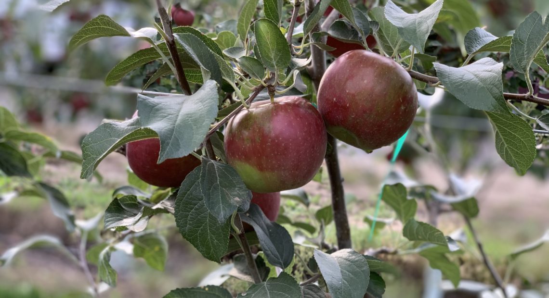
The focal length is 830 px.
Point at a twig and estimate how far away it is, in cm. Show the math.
Location: (246, 250)
Edges: (235, 215), (258, 283)
Span in pixels = √((258 - 235)² + (283 - 215)²) = 72 px
Actual span ≈ 5.7 cm
Distance from the camera = focal length × actual span / span in pixels = 830 × 5.7 / 72 = 65.7 cm
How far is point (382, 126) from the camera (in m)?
0.61
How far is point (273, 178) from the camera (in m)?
0.61
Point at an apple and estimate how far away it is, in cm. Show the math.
Location: (277, 144)
Edges: (227, 163), (324, 125)
Span in pixels = √((324 - 227)² + (163 - 125)²) = 104 px
Actual span ≈ 7.5 cm
Distance from the camera = focal length × actual span / span in pixels = 830 × 7.5 / 104 = 59.9 cm
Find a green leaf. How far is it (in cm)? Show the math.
Location: (199, 219)
Edges: (183, 180), (218, 262)
Span in pixels = √((218 - 183)² + (262 - 180)²) = 89 px
Actual span ≈ 6.4 cm
Distance from the camera = focal length × actual span / span in pixels = 830 × 6.4 / 89 = 59.7 cm
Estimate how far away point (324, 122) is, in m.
0.64
